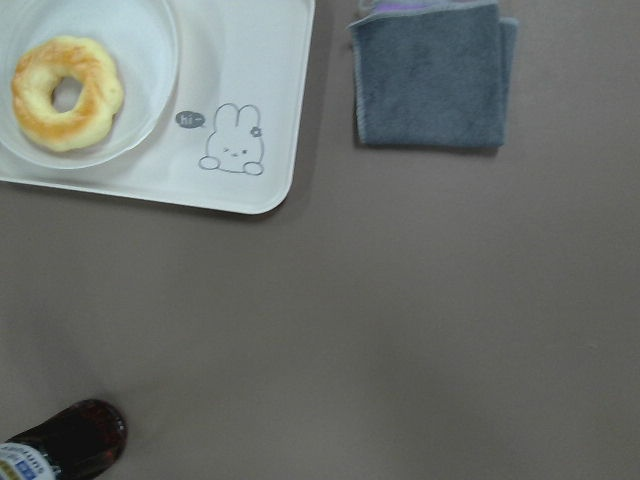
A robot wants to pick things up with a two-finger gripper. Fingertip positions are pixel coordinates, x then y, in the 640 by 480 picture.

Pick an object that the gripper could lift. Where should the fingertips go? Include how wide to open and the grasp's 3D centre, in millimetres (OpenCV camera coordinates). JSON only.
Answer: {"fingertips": [[73, 93], [105, 35]], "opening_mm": 61, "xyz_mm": [-213, -160, 425]}

